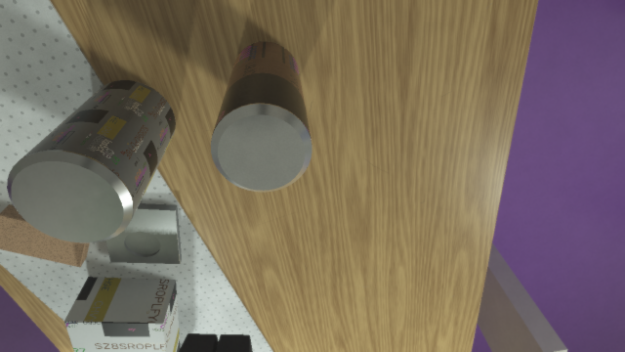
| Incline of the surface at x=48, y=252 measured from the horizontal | 0 degrees |
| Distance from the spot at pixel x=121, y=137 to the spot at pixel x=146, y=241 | 18.4 cm |
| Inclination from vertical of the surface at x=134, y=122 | 0 degrees |
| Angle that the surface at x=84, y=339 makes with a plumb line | 90 degrees |
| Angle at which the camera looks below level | 56 degrees |
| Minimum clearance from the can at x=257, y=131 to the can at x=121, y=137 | 5.7 cm |
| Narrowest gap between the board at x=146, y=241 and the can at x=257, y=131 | 13.4 cm |
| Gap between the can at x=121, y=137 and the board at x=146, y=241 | 5.9 cm |
